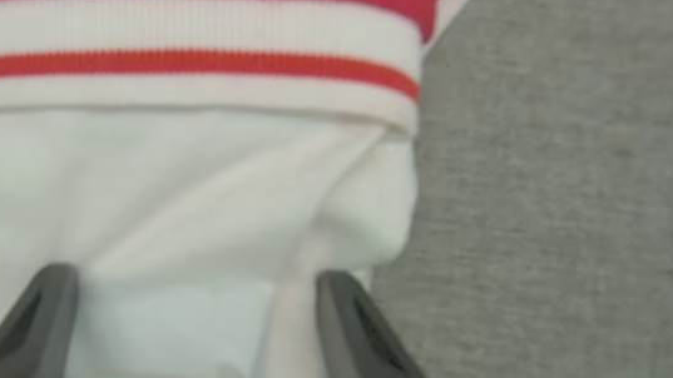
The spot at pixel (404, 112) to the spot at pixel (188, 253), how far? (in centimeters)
4.1 cm

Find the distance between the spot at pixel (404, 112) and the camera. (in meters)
0.104 m

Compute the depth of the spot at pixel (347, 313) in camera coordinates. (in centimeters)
9.1 cm

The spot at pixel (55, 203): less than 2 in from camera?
no

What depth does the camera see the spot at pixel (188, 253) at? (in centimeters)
9.4 cm

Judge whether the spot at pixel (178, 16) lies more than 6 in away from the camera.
no

